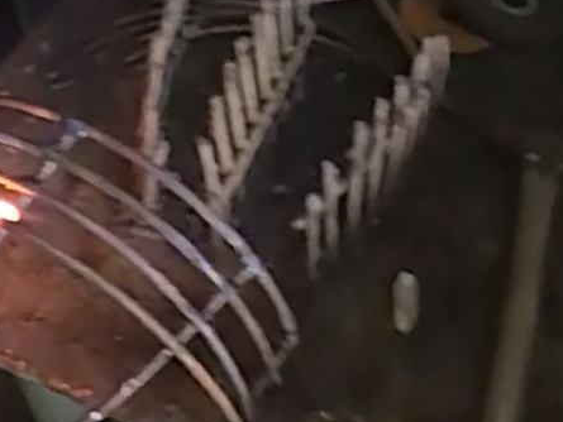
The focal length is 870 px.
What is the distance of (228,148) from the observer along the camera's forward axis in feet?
1.634

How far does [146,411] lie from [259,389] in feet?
0.198

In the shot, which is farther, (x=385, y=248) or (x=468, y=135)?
(x=468, y=135)

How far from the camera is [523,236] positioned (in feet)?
1.730

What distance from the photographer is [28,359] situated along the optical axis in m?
0.473

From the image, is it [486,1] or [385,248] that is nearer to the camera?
[385,248]

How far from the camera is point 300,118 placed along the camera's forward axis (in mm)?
599

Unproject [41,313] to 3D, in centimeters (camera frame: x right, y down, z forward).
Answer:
(-13.6, 5.8, 48.7)

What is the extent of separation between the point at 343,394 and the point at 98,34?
324 mm

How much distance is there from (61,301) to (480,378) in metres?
0.237

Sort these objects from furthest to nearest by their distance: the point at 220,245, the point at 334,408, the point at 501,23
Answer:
the point at 501,23 > the point at 220,245 > the point at 334,408

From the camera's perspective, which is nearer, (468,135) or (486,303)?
(486,303)

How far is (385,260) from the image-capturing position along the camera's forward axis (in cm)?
52.9

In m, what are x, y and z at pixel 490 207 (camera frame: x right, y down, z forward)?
(0.135, -0.002, 0.572)

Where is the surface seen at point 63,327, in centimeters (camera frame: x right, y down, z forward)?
(-12.1, 6.5, 48.2)

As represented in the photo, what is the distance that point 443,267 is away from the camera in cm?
53.0

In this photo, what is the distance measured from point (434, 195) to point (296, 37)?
0.137 metres

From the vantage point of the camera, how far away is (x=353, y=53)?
0.638 metres

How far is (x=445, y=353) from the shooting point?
0.494 meters

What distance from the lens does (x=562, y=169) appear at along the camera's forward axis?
548 mm

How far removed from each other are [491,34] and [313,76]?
0.468ft

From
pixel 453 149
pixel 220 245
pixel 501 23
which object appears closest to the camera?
pixel 220 245

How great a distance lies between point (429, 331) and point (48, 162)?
236mm
